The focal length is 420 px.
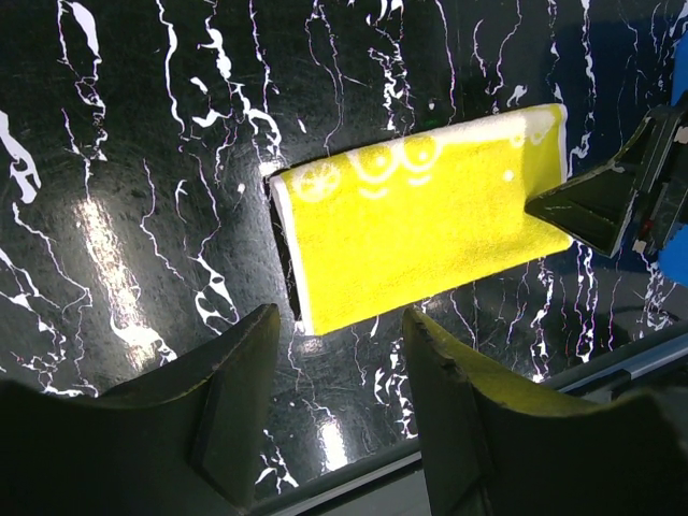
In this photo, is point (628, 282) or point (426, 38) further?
point (628, 282)

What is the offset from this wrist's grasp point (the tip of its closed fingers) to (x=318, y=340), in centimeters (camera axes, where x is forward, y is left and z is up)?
(18.3, 1.9, -4.3)

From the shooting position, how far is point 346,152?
0.989 ft

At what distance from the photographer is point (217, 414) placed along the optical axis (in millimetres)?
81

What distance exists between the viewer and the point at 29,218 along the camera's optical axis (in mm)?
244

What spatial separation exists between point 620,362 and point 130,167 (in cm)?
53.0

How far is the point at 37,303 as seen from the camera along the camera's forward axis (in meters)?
0.26

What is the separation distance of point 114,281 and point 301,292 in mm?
122

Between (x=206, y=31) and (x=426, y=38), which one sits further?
(x=426, y=38)

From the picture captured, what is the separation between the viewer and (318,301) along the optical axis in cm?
30.4

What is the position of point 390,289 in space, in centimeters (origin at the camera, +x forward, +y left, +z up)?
(32.2, -3.5, -2.1)

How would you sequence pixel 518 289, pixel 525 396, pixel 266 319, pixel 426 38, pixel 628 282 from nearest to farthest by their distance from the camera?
pixel 525 396 → pixel 266 319 → pixel 426 38 → pixel 518 289 → pixel 628 282

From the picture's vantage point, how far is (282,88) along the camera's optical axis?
0.904 feet

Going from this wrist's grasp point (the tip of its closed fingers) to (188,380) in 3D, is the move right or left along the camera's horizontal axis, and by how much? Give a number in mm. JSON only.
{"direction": "left", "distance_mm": 28}

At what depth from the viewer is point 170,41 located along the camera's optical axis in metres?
0.25

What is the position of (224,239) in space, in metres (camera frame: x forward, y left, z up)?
(0.287, 0.083, 0.016)

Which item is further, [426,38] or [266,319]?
[426,38]

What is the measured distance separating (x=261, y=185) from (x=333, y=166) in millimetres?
51

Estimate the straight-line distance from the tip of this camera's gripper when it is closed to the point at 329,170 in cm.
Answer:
15.5

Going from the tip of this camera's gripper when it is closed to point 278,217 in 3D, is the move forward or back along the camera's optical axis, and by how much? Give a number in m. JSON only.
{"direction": "forward", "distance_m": 0.147}

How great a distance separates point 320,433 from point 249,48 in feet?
0.98

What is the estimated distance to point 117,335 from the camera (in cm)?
27.8

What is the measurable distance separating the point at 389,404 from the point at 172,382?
32.2cm

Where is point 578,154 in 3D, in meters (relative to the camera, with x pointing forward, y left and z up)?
(0.378, -0.212, 0.098)

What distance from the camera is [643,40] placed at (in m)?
0.37

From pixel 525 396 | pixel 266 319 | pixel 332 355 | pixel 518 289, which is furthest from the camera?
pixel 518 289

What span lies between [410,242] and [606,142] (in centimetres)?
22.7
